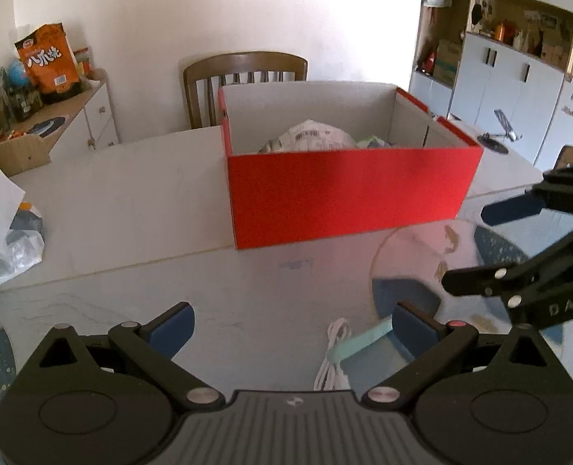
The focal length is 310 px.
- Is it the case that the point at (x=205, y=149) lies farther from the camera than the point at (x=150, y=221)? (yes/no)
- Yes.
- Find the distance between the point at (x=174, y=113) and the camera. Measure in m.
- 1.065 m.
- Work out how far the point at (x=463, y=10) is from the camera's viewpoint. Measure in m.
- 1.899 m.
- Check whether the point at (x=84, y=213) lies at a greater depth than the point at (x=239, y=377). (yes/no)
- Yes.
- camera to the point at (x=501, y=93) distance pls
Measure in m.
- 1.753 m.
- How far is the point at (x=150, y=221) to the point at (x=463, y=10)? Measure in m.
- 3.082 m.
